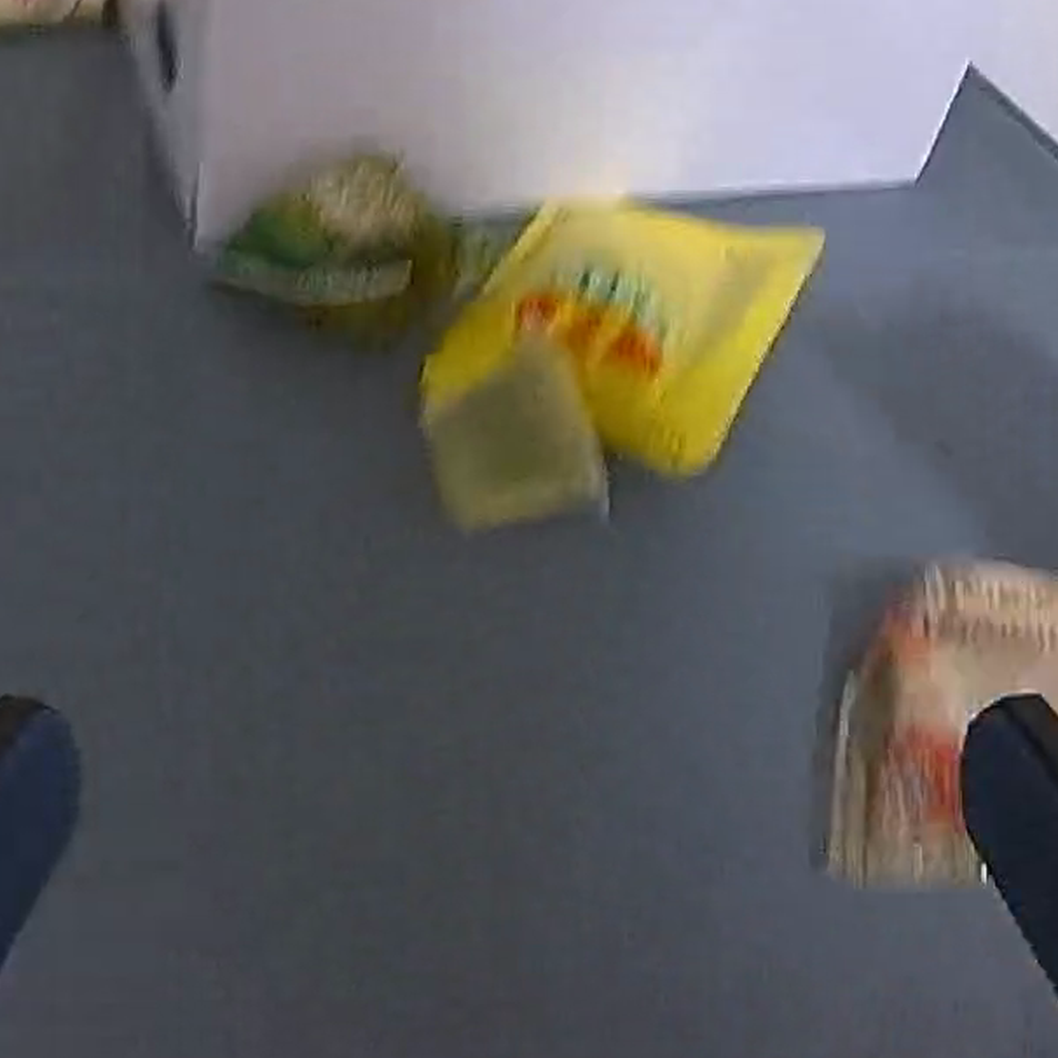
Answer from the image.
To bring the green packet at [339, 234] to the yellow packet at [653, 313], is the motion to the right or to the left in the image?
right
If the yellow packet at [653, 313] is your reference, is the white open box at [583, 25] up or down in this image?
up
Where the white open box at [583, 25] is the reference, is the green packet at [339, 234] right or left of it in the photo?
left
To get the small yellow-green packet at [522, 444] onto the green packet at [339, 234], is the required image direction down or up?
up
